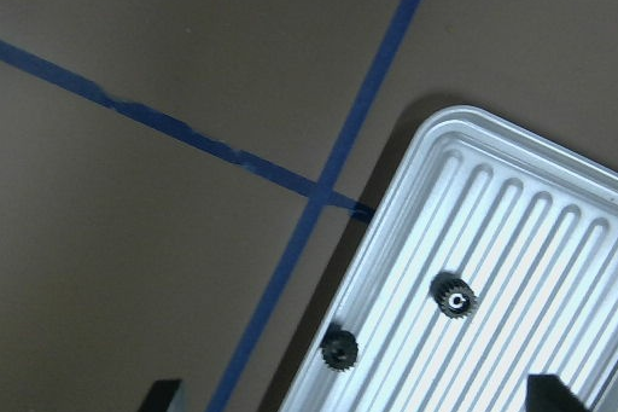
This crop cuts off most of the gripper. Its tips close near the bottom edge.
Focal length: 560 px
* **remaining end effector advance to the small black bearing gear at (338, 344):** 16.2 cm
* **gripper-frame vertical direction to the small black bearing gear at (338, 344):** down
